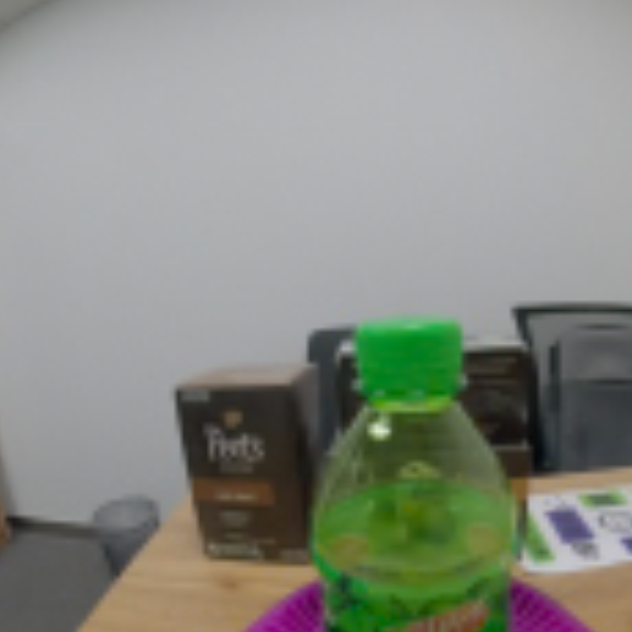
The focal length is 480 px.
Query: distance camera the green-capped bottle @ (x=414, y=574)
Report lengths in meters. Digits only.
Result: 0.085
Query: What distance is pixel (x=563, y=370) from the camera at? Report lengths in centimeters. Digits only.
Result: 101.0
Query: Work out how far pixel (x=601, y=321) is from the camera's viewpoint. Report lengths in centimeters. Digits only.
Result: 114.7
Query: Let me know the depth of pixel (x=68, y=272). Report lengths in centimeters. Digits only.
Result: 173.6
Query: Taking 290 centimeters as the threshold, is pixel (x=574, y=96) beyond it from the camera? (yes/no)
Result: No.
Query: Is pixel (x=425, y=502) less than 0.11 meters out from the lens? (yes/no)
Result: Yes.
